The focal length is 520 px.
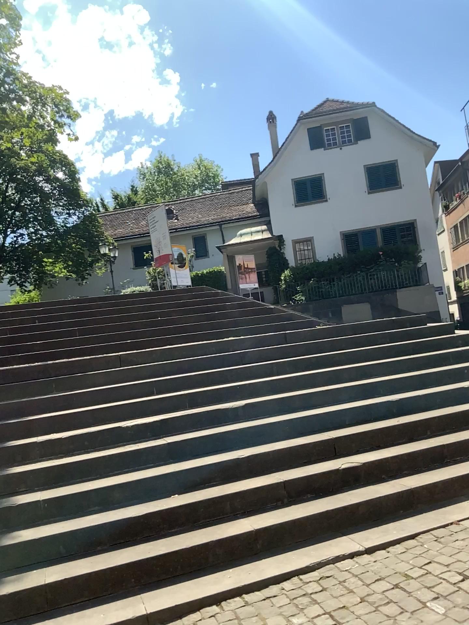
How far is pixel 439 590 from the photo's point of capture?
8.27ft

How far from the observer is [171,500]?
3.51m

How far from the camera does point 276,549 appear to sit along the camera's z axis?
10.3 ft

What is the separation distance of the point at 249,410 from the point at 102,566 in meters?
2.11

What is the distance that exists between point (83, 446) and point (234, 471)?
1236 millimetres

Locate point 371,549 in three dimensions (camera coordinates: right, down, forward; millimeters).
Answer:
(790, 1388, 3029)

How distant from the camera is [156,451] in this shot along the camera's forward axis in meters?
4.08

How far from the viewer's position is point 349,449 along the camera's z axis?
417 centimetres

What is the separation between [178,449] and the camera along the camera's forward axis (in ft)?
13.5

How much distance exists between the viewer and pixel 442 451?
13.8 ft

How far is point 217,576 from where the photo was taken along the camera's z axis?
2.90 meters

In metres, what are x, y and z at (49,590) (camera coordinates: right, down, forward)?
(-1.00, 1.50, 2.79)

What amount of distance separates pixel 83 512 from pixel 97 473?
0.42 metres

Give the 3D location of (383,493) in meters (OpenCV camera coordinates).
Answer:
(1.04, 1.28, 3.66)

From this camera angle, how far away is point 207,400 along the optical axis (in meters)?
4.96
